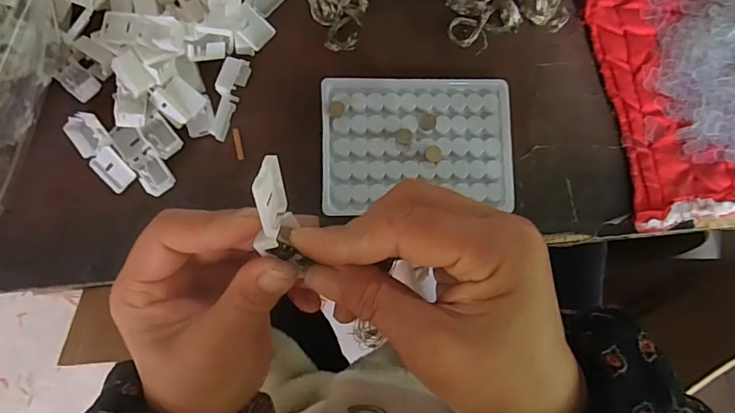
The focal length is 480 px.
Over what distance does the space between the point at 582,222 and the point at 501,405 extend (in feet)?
0.655

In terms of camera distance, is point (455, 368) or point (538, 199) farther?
point (538, 199)

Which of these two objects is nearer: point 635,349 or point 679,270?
point 635,349

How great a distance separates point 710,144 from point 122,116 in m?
0.405

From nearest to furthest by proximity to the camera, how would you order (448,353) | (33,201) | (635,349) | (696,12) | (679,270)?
(448,353) → (635,349) → (33,201) → (696,12) → (679,270)

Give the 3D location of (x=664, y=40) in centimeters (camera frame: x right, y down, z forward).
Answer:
(21.9, -12.2, 35.3)

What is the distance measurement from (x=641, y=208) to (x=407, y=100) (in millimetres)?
182

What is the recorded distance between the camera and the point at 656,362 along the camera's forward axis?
7.92 inches

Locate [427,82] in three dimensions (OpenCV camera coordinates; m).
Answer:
(0.042, -0.087, 0.337)

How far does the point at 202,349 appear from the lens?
0.676 feet

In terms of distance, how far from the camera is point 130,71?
0.985 ft

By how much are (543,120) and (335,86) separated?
0.152 meters

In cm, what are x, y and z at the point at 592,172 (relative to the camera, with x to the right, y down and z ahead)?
(16.3, -2.5, 34.6)

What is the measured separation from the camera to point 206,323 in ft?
0.676

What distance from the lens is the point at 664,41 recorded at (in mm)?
353

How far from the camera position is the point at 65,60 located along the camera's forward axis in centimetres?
31.8

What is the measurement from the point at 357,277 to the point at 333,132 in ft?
0.523

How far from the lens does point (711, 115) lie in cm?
34.8

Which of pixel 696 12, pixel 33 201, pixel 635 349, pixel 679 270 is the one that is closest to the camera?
pixel 635 349

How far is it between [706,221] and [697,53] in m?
0.123

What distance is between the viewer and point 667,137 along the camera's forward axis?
13.57 inches

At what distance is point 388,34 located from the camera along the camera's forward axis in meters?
0.347
